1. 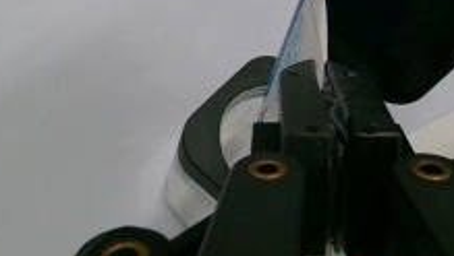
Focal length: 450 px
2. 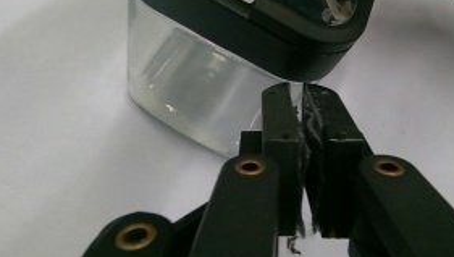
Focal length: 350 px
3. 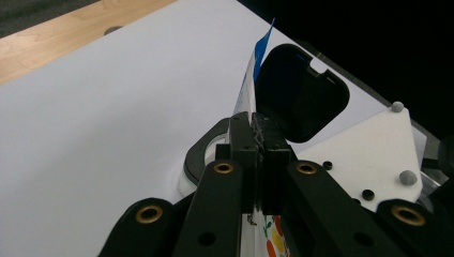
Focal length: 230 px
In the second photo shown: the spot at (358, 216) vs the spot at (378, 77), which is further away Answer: Looks like the spot at (378, 77).
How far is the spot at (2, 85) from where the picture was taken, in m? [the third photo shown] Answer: Around 0.264 meters.
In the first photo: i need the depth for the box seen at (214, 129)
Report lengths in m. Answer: I'd estimate 0.198 meters.
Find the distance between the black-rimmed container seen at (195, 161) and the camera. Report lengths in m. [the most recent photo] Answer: I'd estimate 0.195 meters.
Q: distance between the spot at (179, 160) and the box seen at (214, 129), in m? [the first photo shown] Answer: Just about 0.021 meters.
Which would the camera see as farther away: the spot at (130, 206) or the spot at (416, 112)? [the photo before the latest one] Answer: The spot at (416, 112), it's more distant.
